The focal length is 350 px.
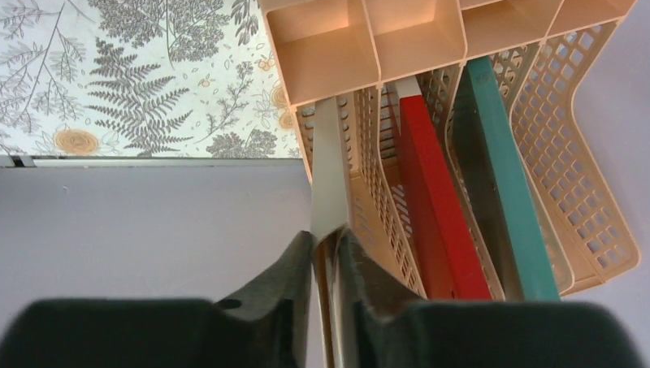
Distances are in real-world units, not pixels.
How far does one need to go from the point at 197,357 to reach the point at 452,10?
0.348 meters

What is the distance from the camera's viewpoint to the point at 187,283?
0.436 meters

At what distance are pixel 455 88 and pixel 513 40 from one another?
0.206 ft

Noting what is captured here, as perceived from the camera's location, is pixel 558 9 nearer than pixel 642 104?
Yes

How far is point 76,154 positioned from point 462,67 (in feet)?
1.383

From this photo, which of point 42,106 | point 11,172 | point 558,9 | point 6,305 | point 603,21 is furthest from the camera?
point 11,172

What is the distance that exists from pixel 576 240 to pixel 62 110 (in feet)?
2.048

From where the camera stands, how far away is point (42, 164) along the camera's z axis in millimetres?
433

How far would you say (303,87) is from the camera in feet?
1.018

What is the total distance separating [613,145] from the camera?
0.430 m

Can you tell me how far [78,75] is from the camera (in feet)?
1.063

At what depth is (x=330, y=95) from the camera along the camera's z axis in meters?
0.305

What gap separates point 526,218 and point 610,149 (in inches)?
11.22

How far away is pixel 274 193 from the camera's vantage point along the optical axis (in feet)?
1.810

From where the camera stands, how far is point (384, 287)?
0.081 metres

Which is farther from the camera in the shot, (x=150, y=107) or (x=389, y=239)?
(x=389, y=239)

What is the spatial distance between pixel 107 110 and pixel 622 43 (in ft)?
1.953

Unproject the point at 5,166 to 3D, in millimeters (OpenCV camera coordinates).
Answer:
(-375, -20, 410)

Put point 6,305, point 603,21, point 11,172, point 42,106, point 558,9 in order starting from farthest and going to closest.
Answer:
point 11,172
point 6,305
point 42,106
point 603,21
point 558,9

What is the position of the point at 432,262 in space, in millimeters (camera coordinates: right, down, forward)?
(93, 68, 301)

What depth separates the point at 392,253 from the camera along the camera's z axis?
0.477m

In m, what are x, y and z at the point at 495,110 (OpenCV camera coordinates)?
(0.147, -0.064, 0.301)
